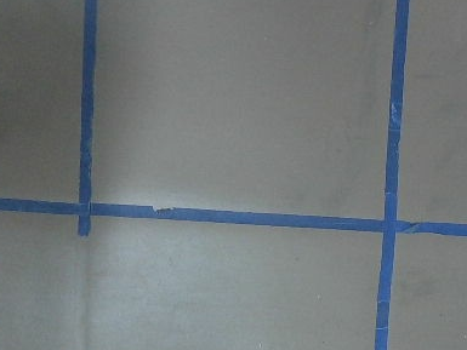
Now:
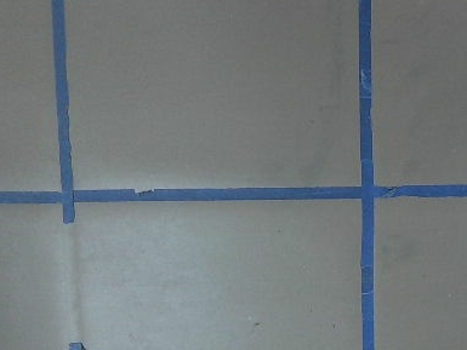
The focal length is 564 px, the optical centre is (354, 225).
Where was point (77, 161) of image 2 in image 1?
[96, 174]
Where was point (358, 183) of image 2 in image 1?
[381, 216]
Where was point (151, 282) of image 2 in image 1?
[162, 302]
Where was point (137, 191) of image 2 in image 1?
[156, 209]
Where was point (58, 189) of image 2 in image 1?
[76, 201]
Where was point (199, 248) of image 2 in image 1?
[214, 271]
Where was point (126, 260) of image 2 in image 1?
[139, 278]
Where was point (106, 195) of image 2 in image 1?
[123, 210]
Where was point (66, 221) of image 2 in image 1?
[80, 233]
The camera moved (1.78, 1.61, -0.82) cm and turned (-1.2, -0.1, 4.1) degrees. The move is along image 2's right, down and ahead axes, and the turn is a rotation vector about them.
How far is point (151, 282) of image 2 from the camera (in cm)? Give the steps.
Same point in image 1: (162, 302)
Lens distortion: small
Without the rotation = (162, 302) rotated by (1.2, 0.1, -4.1) degrees = (169, 303)
Disparity in y = 303 − 282 = 21 px
Pixels from centre = 303 − 225 = 78 px
Depth = (focal length × move down − pixels from centre × move ahead) / disparity = (564 × 1.61 − 78 × (-0.82)) / 21 = (908.04 − (-63.96)) / 21 = 972 / 21 = 46.3 cm
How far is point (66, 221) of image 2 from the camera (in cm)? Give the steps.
Same point in image 1: (80, 233)
Lens distortion: small
Without the rotation = (80, 233) rotated by (1.2, 0.1, -4.1) degrees = (82, 241)
Disparity in y = 241 − 221 = 20 px
Pixels from centre = 241 − 225 = 16 px
Depth = (focal length × move down − pixels from centre × move ahead) / disparity = (564 × 1.61 − 16 × (-0.82)) / 20 = (908.04 − (-13.12)) / 20 = 921.16 / 20 = 46.1 cm
